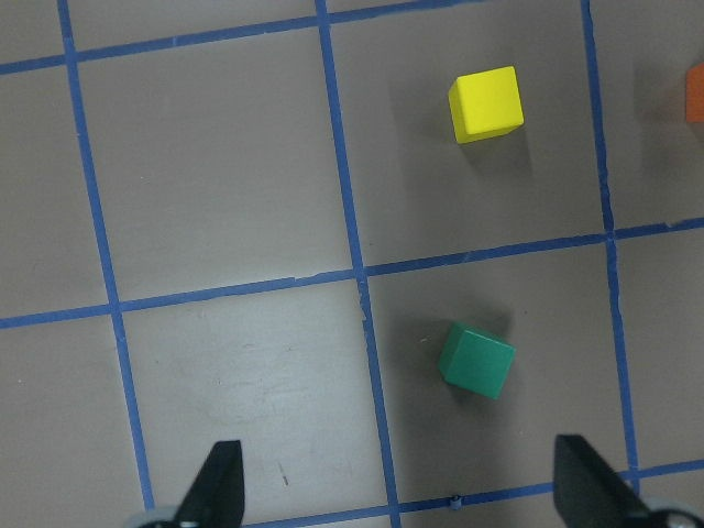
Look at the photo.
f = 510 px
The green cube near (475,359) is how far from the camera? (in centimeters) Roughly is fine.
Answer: 45 cm.
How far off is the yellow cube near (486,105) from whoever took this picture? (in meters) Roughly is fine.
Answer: The camera is 0.43 m from the yellow cube near (486,105).
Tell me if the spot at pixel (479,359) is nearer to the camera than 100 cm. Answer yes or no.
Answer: Yes.
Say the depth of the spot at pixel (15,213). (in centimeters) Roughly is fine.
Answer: It's about 49 cm away.
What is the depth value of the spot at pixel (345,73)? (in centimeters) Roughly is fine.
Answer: It's roughly 48 cm from the lens.
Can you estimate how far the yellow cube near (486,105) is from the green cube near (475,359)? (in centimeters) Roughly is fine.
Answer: The distance is about 22 cm.
